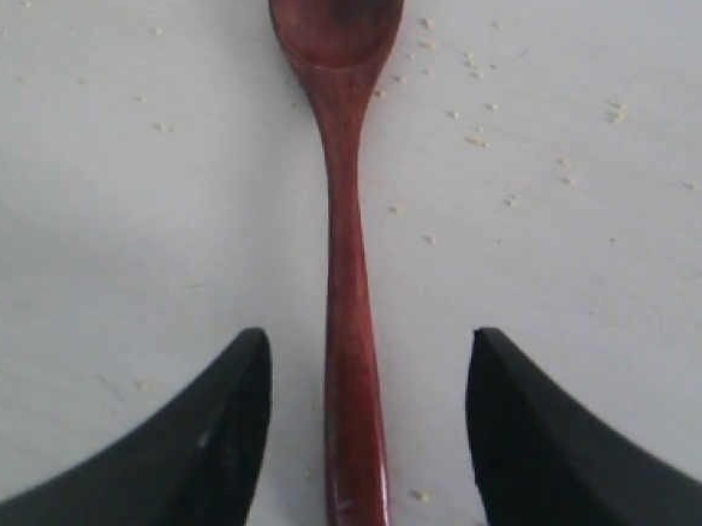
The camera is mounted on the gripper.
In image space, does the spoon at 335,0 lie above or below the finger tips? above
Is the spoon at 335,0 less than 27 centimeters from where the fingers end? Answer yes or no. yes
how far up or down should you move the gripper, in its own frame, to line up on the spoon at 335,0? up: 6.9 centimeters
